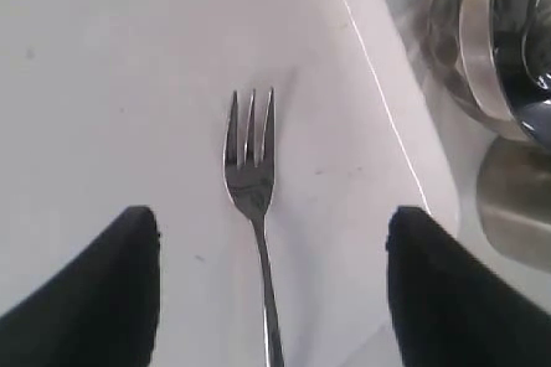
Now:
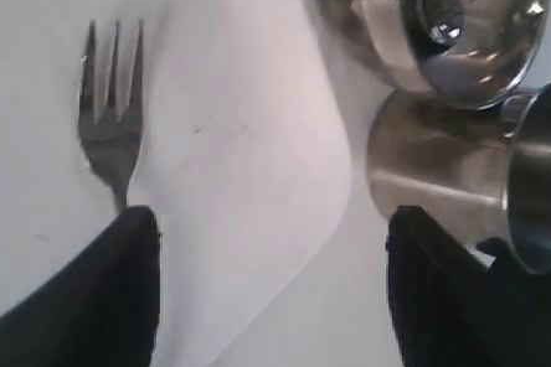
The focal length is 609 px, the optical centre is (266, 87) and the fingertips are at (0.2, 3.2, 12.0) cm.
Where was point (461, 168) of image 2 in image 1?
out of view
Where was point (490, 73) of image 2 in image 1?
out of view
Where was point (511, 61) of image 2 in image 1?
out of view
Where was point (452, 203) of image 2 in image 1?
out of view
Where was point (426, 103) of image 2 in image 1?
[530, 149]
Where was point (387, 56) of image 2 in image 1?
[487, 109]
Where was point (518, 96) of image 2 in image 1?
out of view
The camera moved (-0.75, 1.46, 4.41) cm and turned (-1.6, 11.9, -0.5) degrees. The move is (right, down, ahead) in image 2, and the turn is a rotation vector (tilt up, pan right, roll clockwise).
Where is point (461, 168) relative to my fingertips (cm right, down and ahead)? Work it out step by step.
Same point in image 1: out of view, so can't triangulate
Estimated depth ~ 25.7 cm
Right of the camera = (x - centre x) * depth / focal length = (461 - 266) * 25.7 / 609 = 8.2 cm
Down from the camera = (y - centre y) * depth / focal length = (168 - 87) * 25.7 / 609 = 3.4 cm
Offset = (right, down, depth) - fingertips = (8.2, 3.4, 25.7) - (0.2, 3.2, 12.0) = (8.0, 0.2, 13.7) cm
If I closed now, would that point be between the fingertips? no
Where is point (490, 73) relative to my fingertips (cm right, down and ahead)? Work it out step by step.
Same point in image 1: out of view, so can't triangulate
Estimated depth ~ 26.9 cm
Right of the camera = (x - centre x) * depth / focal length = (490 - 266) * 26.9 / 609 = 9.9 cm
Down from the camera = (y - centre y) * depth / focal length = (73 - 87) * 26.9 / 609 = -0.6 cm
Offset = (right, down, depth) - fingertips = (9.9, -0.6, 26.9) - (0.2, 3.2, 12.0) = (9.7, -3.8, 14.9) cm
If I closed now, would that point be between the fingertips? no
